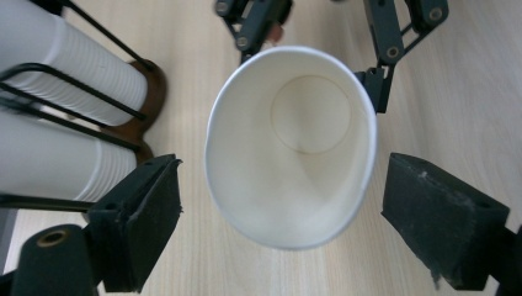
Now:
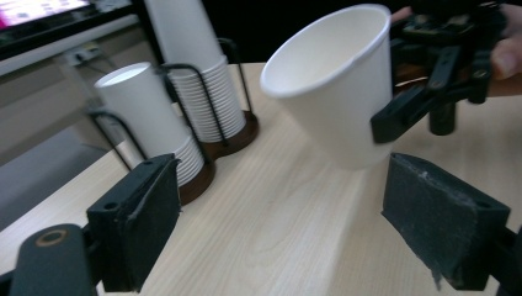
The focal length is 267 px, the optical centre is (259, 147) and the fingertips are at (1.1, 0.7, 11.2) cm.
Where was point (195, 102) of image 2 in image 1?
[72, 99]
